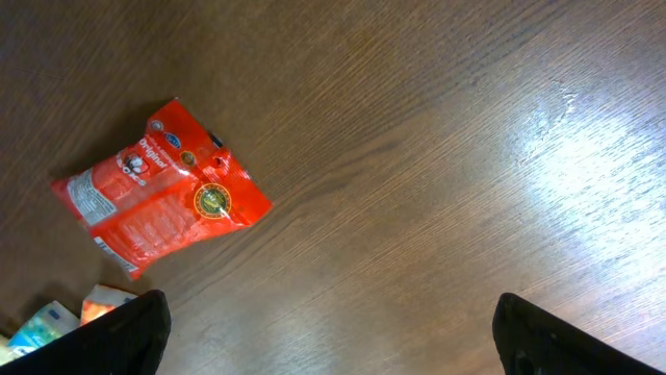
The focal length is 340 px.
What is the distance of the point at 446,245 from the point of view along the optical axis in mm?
290

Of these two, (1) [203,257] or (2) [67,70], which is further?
(1) [203,257]

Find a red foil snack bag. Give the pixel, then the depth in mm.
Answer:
(161, 188), 253 mm

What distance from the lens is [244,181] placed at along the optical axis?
0.276 m

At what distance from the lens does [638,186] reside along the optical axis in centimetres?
25.5

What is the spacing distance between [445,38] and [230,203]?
0.653ft

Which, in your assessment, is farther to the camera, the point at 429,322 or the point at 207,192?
the point at 429,322

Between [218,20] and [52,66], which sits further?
[52,66]

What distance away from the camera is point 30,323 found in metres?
0.345

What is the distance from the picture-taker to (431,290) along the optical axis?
1.019 ft

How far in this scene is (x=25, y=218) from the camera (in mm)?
323

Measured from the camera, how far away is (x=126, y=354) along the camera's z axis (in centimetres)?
7.7

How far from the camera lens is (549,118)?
242 millimetres

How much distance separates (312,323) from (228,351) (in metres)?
0.107

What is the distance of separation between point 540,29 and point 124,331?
0.272 m

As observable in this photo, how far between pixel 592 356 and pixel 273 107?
23.6 centimetres

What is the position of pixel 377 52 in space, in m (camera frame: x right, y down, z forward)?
(0.033, -0.094, 0.236)

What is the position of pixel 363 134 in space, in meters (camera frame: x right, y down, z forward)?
(0.026, -0.039, 0.260)
